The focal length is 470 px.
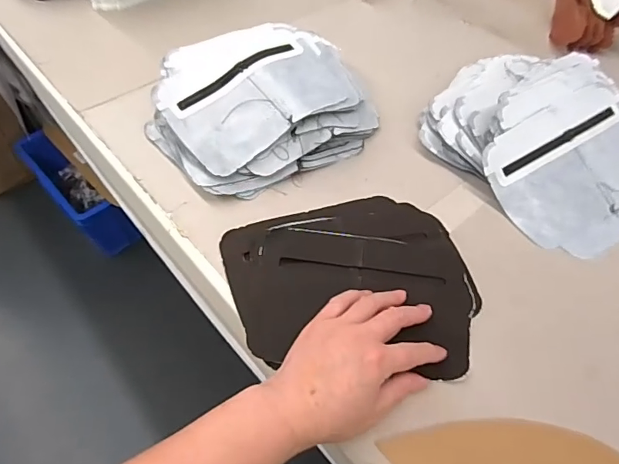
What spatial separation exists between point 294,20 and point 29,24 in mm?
393

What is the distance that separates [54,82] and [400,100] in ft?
1.481

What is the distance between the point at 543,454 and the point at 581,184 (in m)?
0.286

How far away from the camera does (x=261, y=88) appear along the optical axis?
20.44 inches

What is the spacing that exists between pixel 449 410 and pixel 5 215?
147.9cm

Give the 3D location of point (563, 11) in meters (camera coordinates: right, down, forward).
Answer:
(0.380, -0.330, 0.710)

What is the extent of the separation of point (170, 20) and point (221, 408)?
0.621 meters

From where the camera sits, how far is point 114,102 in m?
0.598

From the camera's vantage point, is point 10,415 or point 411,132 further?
point 10,415

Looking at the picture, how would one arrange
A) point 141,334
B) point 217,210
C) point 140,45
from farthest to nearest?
1. point 141,334
2. point 140,45
3. point 217,210

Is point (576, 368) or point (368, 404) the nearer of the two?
point (368, 404)

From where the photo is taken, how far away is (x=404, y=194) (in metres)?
0.522

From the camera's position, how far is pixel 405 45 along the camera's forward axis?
0.696 m

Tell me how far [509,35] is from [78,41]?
0.640 meters

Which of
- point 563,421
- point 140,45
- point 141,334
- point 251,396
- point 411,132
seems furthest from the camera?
point 141,334

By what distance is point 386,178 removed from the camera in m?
0.535

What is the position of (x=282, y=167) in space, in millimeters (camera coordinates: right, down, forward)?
(-29, -70, 510)

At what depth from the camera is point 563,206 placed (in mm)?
503

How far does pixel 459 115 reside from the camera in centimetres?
54.9

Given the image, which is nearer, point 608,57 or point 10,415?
point 608,57

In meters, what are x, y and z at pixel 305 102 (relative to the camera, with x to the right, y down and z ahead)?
(-0.004, -0.143, 0.516)

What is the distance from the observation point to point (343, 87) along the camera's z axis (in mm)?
545

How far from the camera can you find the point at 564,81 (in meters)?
0.534
